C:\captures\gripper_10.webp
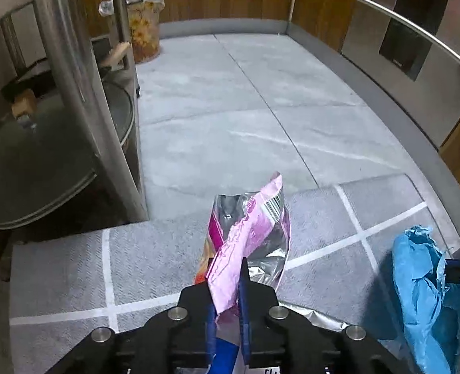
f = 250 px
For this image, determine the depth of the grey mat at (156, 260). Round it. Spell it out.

eight inches

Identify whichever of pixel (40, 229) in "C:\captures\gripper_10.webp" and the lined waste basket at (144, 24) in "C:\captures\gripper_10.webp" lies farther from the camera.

the lined waste basket at (144, 24) in "C:\captures\gripper_10.webp"

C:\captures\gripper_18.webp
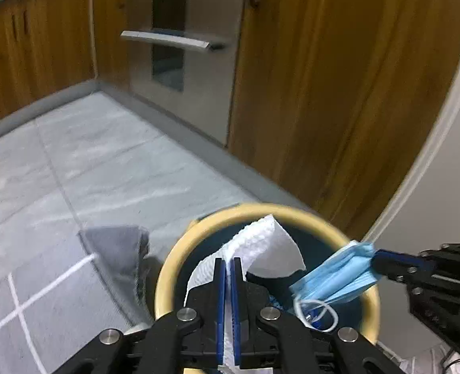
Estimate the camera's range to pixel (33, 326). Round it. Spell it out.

seven inches

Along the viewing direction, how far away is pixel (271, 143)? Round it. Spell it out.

twenty-three inches

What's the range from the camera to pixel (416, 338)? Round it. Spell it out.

thirteen inches

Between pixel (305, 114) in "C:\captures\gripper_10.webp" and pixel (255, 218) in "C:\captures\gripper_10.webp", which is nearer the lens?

pixel (255, 218) in "C:\captures\gripper_10.webp"

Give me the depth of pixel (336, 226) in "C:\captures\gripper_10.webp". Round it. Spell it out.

nine inches

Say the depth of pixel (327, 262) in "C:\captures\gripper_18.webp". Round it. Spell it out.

eight inches

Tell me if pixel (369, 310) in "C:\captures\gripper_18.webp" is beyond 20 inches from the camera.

no

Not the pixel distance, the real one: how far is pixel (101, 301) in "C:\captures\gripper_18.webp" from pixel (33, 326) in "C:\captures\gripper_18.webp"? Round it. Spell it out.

four inches

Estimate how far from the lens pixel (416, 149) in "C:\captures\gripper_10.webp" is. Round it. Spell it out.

twenty-five inches

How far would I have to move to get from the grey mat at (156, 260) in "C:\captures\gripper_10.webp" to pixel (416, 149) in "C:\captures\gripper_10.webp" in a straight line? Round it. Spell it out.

thirty-three inches

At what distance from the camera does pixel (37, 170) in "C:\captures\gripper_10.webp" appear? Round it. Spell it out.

ten inches

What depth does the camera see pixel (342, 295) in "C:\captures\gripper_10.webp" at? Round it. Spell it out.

seven inches

